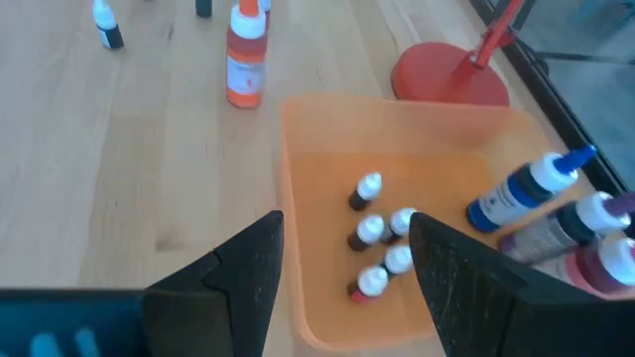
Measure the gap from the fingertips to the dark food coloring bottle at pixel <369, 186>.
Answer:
That's about 16.0 centimetres.
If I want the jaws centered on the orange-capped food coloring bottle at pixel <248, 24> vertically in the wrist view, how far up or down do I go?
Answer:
A correction of 8.1 centimetres up.
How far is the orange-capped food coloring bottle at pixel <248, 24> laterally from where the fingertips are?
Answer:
Should be 6.7 centimetres to the left.
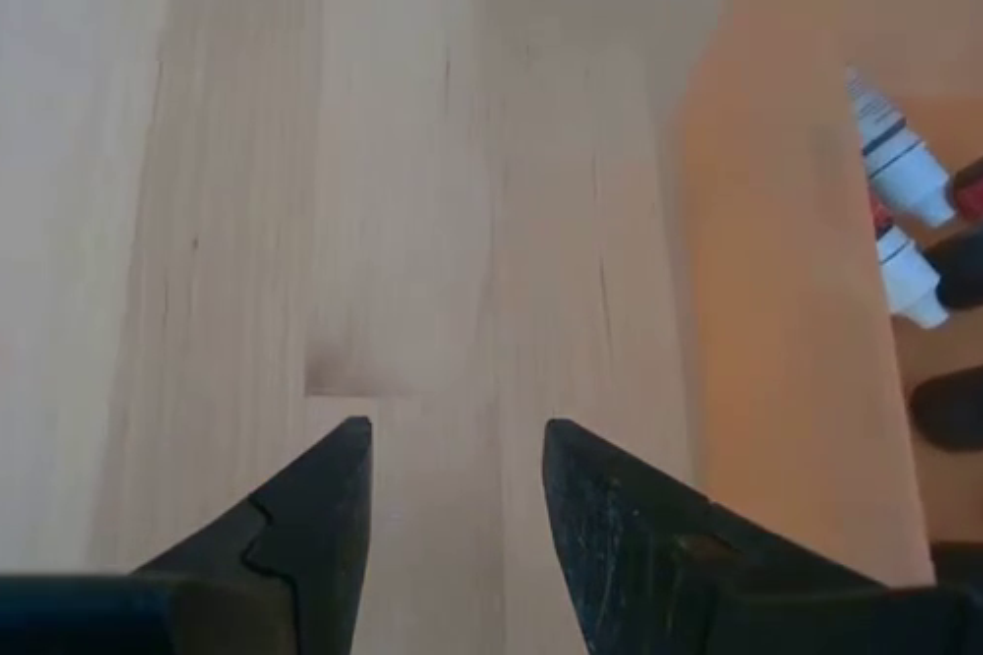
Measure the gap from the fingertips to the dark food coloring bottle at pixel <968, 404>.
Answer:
That's about 12.1 centimetres.
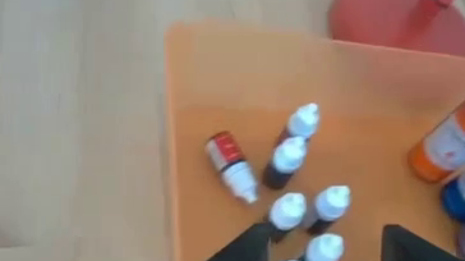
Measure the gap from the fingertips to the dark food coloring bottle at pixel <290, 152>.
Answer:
That's about 14.5 centimetres.
